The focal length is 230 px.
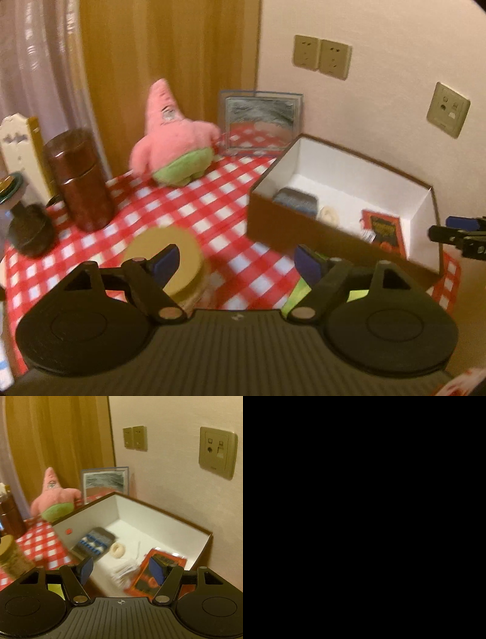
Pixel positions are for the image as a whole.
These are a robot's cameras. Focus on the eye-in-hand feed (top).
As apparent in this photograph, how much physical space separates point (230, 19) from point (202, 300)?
2.106 feet

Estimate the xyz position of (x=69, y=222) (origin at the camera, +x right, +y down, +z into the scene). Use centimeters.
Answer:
(-38.2, 6.7, 41.0)

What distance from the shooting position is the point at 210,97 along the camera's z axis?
0.605 meters

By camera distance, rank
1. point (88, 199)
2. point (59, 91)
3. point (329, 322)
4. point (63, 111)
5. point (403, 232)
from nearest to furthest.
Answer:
point (329, 322)
point (88, 199)
point (403, 232)
point (59, 91)
point (63, 111)

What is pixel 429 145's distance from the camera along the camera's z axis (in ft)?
1.125

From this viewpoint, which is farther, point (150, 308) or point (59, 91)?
point (59, 91)

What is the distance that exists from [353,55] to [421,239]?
1.395 ft

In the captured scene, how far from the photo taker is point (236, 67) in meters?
0.599

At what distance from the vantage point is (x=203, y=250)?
392 mm

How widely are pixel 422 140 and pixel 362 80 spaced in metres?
0.192

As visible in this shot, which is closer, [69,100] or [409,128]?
[409,128]

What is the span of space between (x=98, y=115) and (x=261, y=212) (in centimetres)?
41.8

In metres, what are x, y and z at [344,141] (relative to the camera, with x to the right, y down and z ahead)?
(0.276, -0.131, 0.527)

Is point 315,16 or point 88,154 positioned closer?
point 88,154

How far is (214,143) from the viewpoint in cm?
62.2

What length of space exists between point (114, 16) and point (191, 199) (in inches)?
17.72

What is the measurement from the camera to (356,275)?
0.082m

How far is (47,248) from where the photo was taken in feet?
1.143

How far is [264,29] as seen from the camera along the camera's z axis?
1.804 feet

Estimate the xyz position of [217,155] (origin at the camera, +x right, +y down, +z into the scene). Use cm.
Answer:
(-5.5, -10.2, 61.4)

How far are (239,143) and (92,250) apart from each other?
44.0cm

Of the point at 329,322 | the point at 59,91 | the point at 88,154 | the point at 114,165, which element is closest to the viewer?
the point at 329,322

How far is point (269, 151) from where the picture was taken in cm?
61.0
